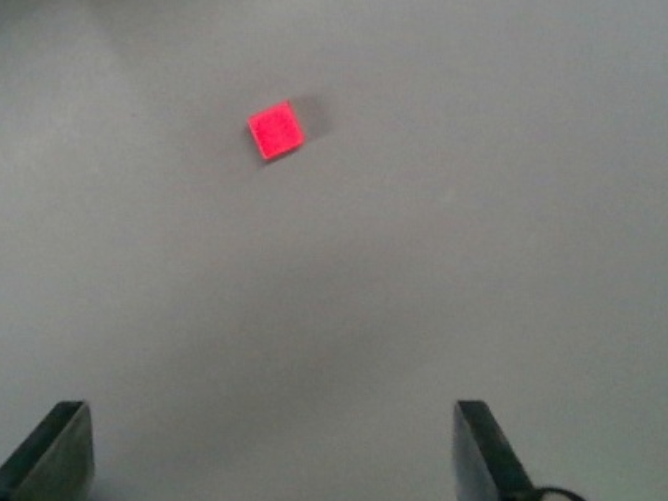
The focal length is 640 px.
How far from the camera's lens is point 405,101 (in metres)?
0.55

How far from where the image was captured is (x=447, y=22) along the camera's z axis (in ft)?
1.75

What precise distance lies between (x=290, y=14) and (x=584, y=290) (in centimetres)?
36.7

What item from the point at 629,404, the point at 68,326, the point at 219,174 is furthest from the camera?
the point at 629,404

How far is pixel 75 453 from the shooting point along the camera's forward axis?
144mm

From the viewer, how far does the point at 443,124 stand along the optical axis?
1.835 ft

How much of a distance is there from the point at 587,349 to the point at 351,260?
0.795 feet

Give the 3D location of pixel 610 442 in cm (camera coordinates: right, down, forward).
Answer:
(27.2, 18.8, 65.7)

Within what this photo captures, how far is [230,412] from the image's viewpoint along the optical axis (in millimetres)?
637

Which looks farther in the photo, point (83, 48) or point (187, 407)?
point (187, 407)

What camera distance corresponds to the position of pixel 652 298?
24.14 inches

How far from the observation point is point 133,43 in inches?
20.87

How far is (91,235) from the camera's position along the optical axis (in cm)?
57.9

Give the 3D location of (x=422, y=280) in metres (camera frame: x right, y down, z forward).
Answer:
(0.081, 0.027, 0.601)

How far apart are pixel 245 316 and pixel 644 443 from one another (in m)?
0.41

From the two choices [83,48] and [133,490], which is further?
[133,490]

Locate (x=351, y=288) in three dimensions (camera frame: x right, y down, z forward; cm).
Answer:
(1.5, 3.4, 60.2)

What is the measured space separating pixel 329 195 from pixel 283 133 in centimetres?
7.2

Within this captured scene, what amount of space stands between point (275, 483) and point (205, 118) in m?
0.37

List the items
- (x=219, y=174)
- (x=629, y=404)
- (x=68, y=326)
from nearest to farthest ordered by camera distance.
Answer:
1. (x=219, y=174)
2. (x=68, y=326)
3. (x=629, y=404)

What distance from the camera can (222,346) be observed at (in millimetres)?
615

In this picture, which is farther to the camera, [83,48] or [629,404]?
[629,404]

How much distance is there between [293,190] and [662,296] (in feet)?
1.17
